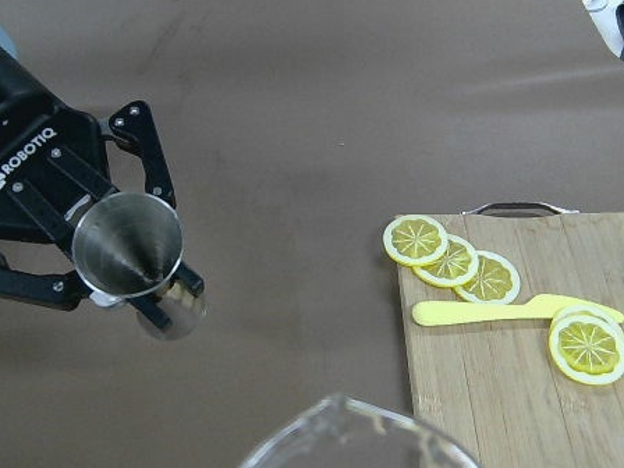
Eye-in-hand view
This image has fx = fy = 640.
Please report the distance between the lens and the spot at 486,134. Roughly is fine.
~70 cm
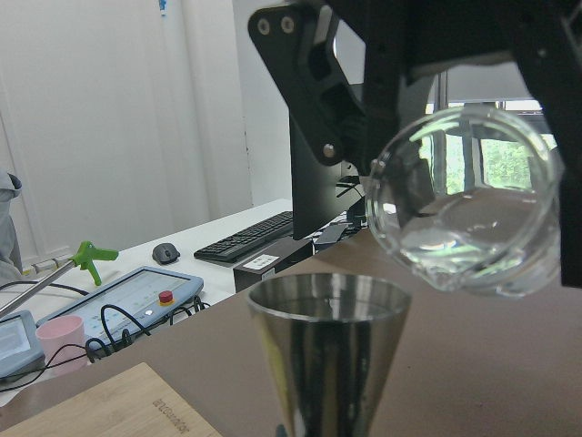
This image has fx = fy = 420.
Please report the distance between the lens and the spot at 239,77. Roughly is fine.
~223 cm
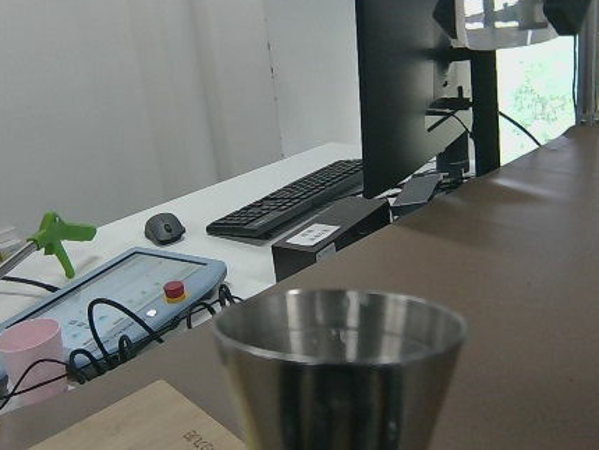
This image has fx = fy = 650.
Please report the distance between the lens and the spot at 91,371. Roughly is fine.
~73 cm
